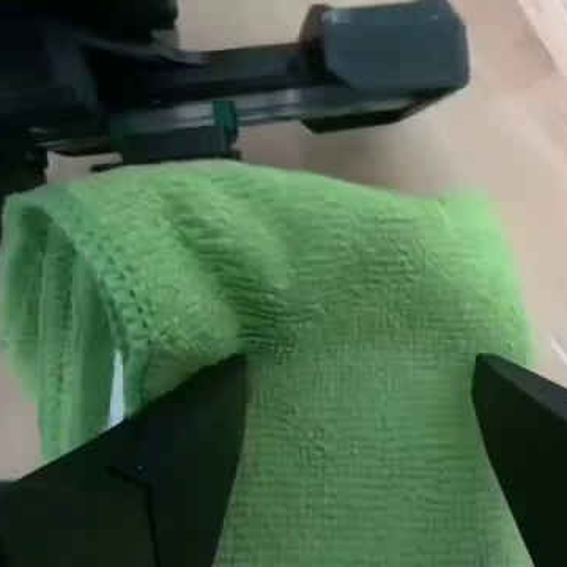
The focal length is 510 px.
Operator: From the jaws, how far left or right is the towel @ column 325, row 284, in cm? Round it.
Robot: Looks like 1 cm to the left.
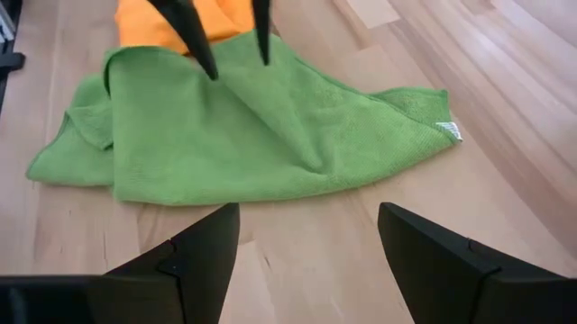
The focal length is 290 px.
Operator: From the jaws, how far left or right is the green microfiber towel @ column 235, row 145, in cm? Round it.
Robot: Looks like 6 cm to the left.
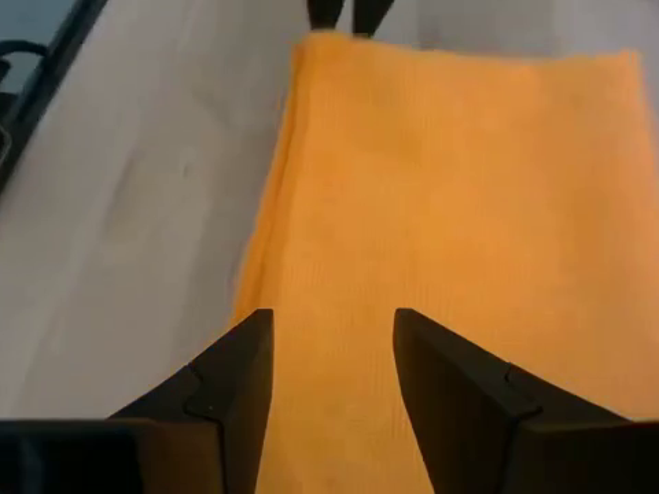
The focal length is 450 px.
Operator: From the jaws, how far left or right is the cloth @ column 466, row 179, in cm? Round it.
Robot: Looks like 6 cm to the right.
